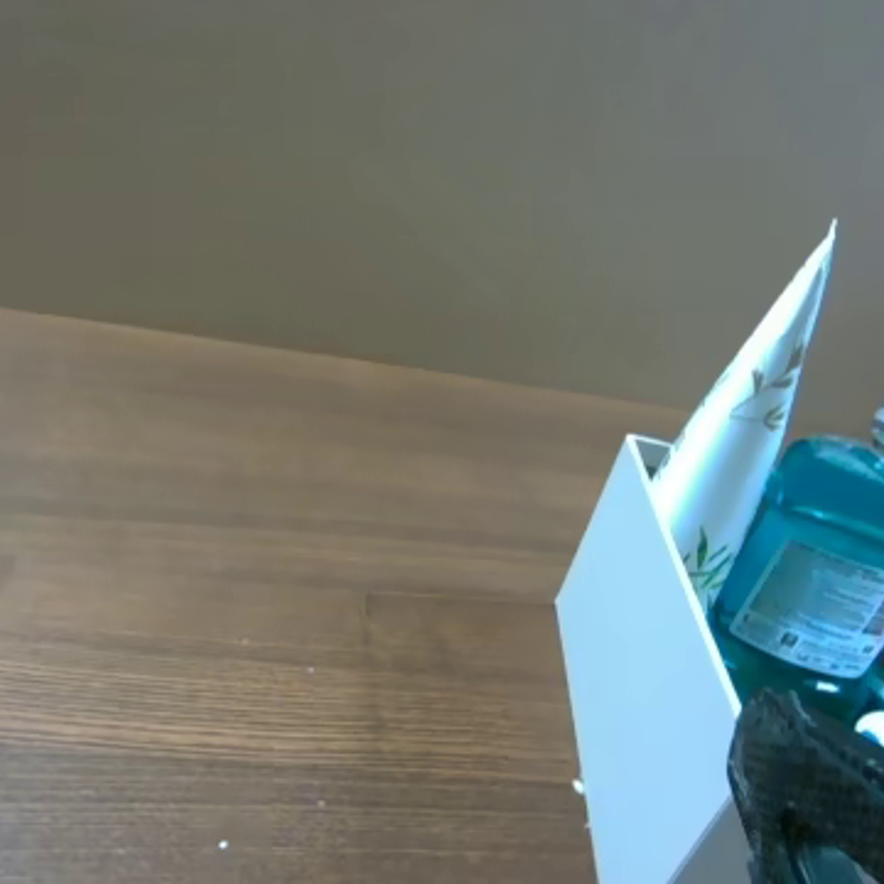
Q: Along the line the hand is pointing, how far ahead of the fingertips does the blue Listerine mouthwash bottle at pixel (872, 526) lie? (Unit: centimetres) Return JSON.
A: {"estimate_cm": 19.2}
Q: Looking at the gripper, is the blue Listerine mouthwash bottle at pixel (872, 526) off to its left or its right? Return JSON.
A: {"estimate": "right"}
